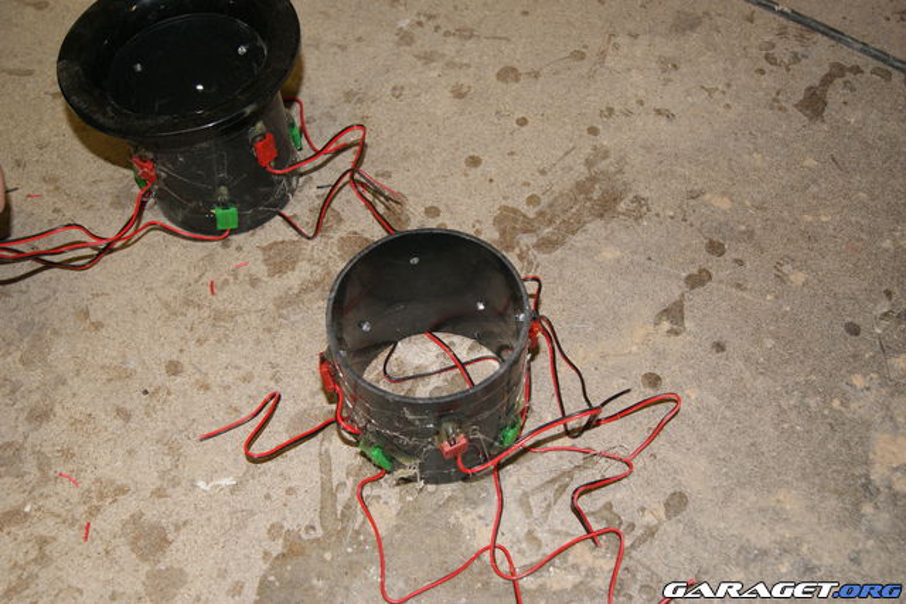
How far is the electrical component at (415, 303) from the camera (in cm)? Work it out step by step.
Opposite edges: (426, 229), (426, 482)
Actual size: about 14.1 cm
Apparent size = 482 - 229 = 253 px
Focal length: about 910 px
Depth = focal length * actual size / apparent size = 910 * 14.1 / 253 = 50.7 cm
